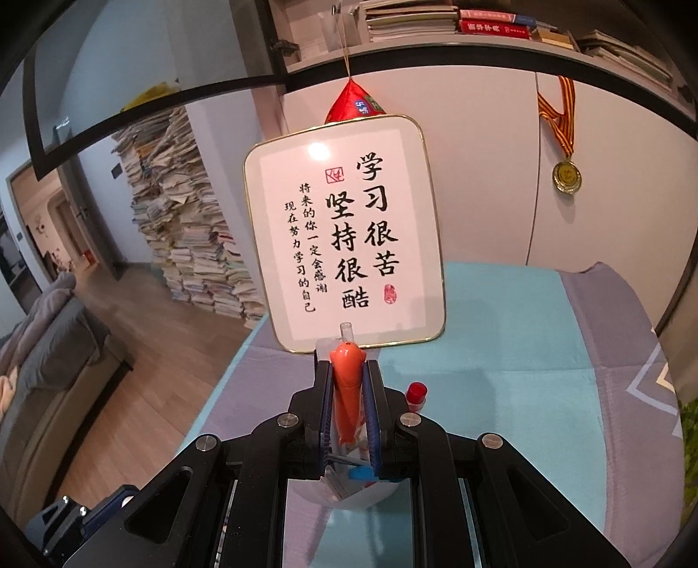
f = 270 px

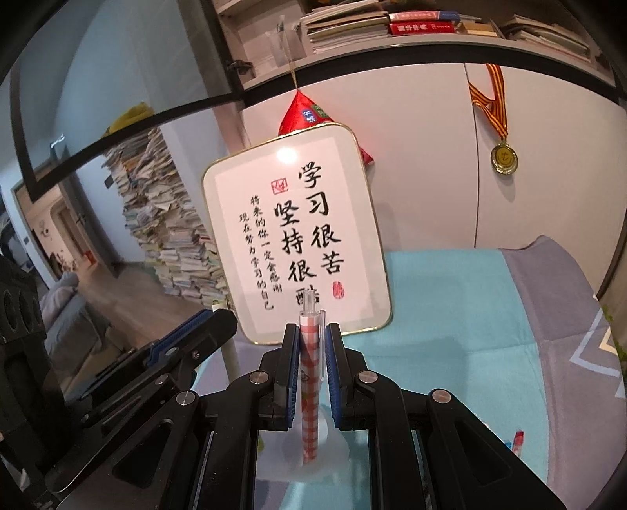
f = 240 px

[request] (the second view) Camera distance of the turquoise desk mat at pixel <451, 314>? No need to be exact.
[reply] about 252 mm
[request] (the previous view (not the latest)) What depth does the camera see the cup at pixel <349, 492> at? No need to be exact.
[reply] about 111 mm
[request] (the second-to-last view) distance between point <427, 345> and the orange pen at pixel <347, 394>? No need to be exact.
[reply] about 187 mm
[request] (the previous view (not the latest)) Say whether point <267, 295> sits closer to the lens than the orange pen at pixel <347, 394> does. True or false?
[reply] false
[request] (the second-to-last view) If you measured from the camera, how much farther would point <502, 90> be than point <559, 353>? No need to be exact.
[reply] about 77 mm
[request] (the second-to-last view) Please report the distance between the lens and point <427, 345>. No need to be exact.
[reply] about 277 mm
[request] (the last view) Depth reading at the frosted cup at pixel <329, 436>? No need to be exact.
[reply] about 185 mm
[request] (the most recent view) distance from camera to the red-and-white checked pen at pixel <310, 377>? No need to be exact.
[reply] about 111 mm
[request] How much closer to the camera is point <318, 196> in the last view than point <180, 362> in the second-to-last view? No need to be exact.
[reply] 804 mm
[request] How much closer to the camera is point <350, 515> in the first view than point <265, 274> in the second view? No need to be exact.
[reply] 115 mm
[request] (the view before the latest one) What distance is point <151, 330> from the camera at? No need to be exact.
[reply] about 1290 mm
